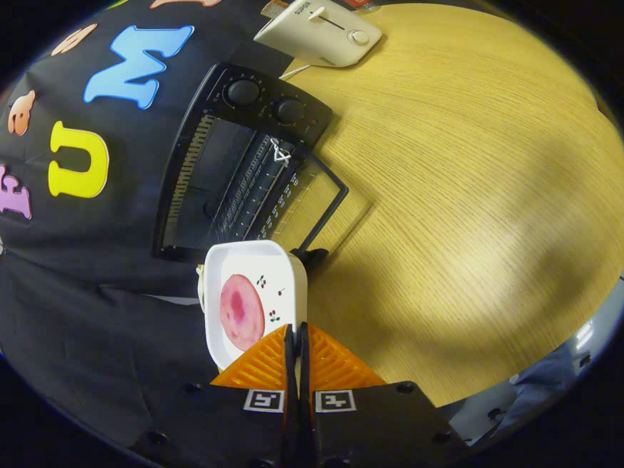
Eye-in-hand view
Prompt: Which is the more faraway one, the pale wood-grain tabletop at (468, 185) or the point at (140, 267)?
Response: the point at (140, 267)

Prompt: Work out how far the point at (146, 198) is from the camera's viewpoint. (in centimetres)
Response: 65.4 cm

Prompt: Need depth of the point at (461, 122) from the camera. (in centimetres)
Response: 14.5 cm

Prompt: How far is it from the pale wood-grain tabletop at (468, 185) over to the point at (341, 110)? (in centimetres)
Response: 22.0 cm

